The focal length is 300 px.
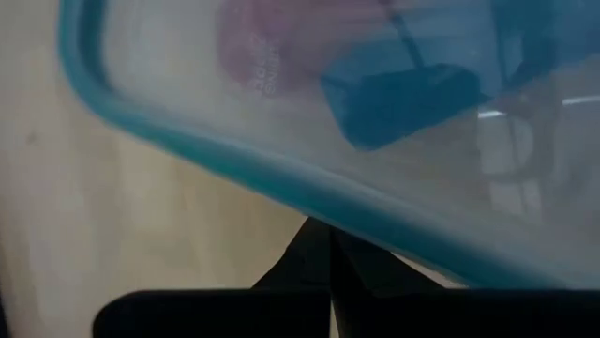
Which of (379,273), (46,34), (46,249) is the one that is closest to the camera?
(379,273)

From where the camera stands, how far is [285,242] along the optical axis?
166 millimetres

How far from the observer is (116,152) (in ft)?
0.635

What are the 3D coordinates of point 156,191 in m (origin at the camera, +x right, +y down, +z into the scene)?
(-0.091, 0.012, 0.189)

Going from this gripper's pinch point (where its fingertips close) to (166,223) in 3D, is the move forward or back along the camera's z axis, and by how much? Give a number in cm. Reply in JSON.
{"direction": "forward", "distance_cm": 8.0}

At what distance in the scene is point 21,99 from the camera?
0.687 feet

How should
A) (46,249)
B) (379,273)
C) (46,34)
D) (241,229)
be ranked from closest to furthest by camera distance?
(379,273), (241,229), (46,34), (46,249)

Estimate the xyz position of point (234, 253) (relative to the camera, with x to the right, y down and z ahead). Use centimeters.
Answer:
(-4.0, 4.8, 17.8)

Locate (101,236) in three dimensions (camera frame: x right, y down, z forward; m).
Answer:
(-0.137, 0.044, 0.206)

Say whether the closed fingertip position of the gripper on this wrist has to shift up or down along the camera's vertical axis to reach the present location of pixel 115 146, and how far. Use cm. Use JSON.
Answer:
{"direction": "up", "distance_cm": 3.5}

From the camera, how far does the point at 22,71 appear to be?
0.205 meters

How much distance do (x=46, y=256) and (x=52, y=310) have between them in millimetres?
43

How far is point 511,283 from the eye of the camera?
0.127 m

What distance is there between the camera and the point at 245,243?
17.5cm

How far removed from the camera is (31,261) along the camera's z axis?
0.751 feet

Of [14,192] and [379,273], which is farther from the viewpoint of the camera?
[14,192]

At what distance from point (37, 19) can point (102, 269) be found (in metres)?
0.172

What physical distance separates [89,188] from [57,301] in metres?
0.099

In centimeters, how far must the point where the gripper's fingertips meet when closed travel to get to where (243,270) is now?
9.1

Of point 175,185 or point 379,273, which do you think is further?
point 175,185

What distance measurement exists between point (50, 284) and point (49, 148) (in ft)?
0.341

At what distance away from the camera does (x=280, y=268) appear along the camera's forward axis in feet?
0.215

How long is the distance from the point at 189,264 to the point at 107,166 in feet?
0.276

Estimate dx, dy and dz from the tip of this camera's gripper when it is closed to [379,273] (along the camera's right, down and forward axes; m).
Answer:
(0.006, 0.002, -0.046)

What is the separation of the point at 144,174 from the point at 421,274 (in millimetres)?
178

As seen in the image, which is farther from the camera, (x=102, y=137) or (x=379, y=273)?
(x=102, y=137)

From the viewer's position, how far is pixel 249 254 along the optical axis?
0.576 feet
